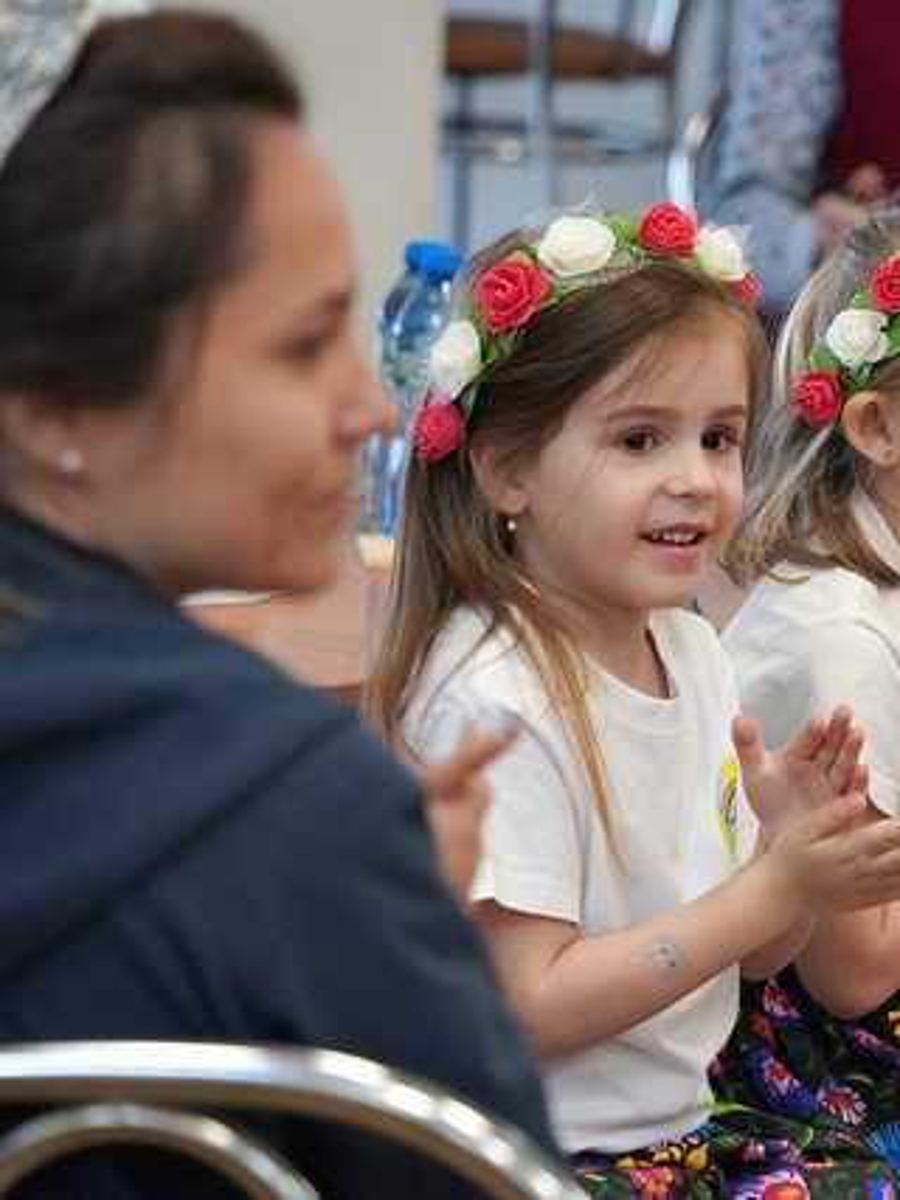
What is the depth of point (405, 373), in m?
3.193
